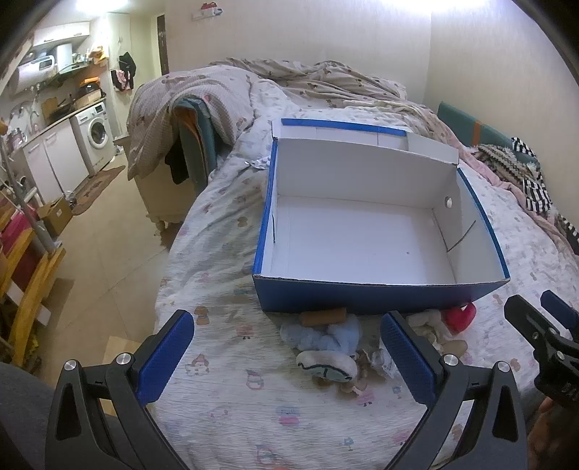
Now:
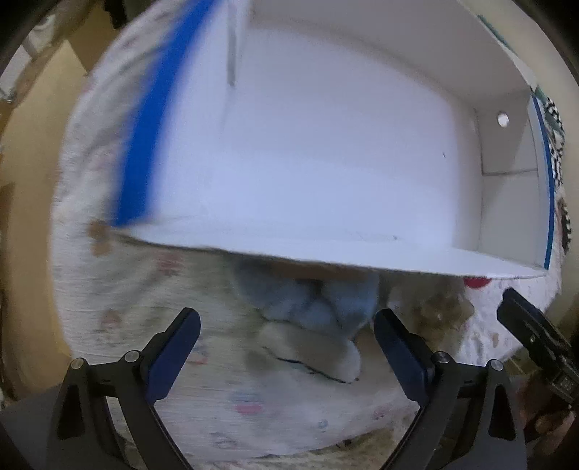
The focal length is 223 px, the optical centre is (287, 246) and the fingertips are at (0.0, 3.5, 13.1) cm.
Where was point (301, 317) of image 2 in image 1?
[318, 346]
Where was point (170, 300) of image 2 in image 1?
[244, 351]
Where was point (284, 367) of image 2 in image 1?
[315, 391]
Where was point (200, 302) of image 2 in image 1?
[262, 351]
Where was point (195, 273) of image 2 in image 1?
[260, 336]
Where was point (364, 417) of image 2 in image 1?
[386, 440]
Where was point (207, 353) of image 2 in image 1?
[264, 383]
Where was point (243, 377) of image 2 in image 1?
[287, 396]
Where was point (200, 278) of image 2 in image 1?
[263, 338]
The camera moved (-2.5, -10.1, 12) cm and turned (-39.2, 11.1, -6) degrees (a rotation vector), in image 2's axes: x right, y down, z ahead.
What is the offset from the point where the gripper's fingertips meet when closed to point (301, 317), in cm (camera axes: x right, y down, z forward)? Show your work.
In image 1: (318, 346)
Lens distortion: too large to triangulate
Depth ≈ 12.4 cm
Right of the camera ≈ 0.8 cm
Down from the camera ≈ 4.1 cm
From the fingertips = (right, down, depth) − fingertips = (0.8, 4.1, 12.4) − (0.0, 3.5, 13.1) = (0.8, 0.6, -0.7) cm
Is that point where the fingertips would close? yes
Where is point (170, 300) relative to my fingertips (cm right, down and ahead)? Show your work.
In image 1: (244, 351)
Lens distortion: too large to triangulate
Depth ≈ 14.0 cm
Right of the camera ≈ -8.3 cm
Down from the camera ≈ 3.9 cm
From the fingertips = (right, down, depth) − fingertips = (-8.3, 3.9, 14.0) − (0.0, 3.5, 13.1) = (-8.3, 0.4, 0.9) cm
Is that point where the fingertips would close? no
